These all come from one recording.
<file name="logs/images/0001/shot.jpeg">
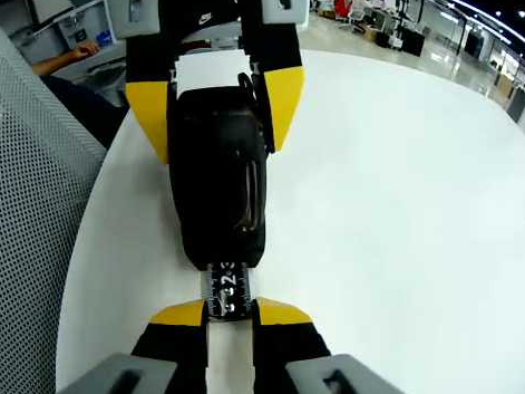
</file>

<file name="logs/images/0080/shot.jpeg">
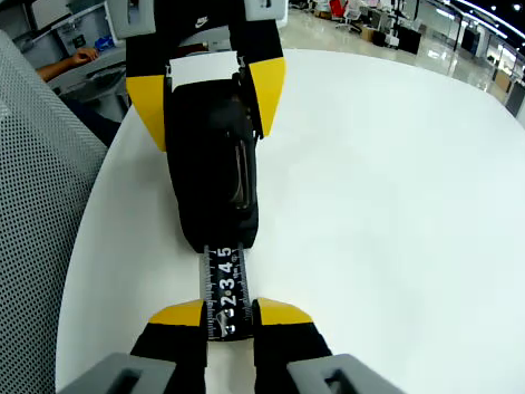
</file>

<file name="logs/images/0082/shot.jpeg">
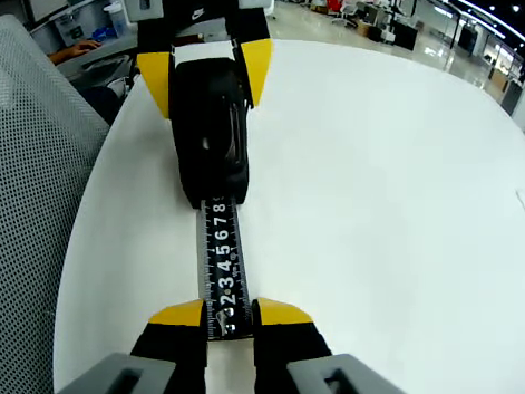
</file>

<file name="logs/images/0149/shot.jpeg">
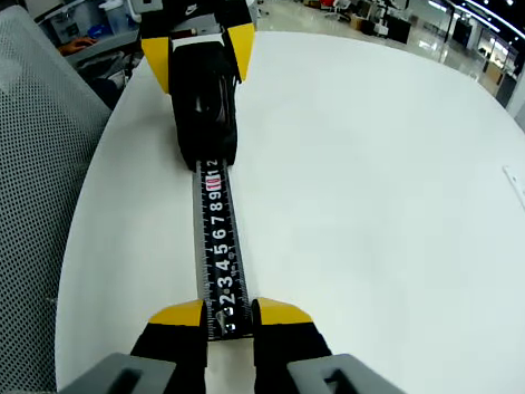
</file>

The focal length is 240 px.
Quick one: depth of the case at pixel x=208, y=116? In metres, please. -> 0.149
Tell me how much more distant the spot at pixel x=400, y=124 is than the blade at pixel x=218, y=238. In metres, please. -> 0.114
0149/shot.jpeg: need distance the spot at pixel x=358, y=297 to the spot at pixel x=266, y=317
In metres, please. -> 0.076
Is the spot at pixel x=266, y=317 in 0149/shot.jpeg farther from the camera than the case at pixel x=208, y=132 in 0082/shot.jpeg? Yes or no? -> no
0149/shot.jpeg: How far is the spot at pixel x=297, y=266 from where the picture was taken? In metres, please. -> 0.144
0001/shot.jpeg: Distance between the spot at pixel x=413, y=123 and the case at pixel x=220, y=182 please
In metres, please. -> 0.298
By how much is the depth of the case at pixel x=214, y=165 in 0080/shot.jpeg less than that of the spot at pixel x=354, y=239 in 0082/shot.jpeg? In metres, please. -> 0.050
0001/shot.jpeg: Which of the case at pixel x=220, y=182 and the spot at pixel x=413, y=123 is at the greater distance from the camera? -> spot at pixel x=413, y=123
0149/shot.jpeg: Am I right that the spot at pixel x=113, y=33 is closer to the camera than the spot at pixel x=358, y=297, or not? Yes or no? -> no
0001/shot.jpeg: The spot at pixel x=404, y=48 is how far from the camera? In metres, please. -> 3.184
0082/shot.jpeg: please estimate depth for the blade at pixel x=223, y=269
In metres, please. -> 0.126
